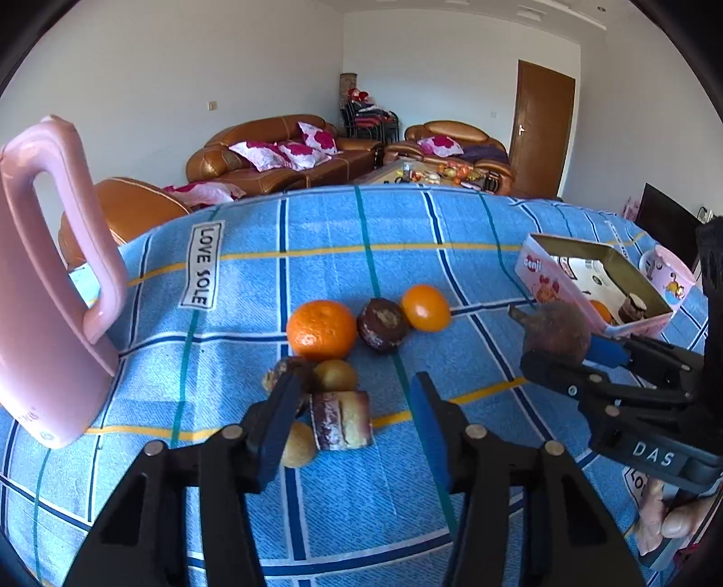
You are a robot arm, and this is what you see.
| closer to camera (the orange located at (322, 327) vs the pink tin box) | The orange |
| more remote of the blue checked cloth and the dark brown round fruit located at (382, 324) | The dark brown round fruit |
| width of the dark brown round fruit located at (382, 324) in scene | 35 mm |
